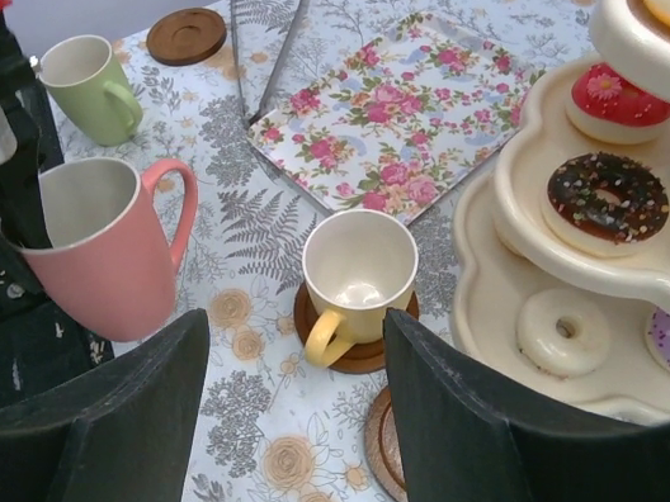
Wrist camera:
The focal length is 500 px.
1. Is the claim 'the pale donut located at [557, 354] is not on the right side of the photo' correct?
No.
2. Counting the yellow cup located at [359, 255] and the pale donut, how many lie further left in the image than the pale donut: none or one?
One.
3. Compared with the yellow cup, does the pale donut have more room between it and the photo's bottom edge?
No.
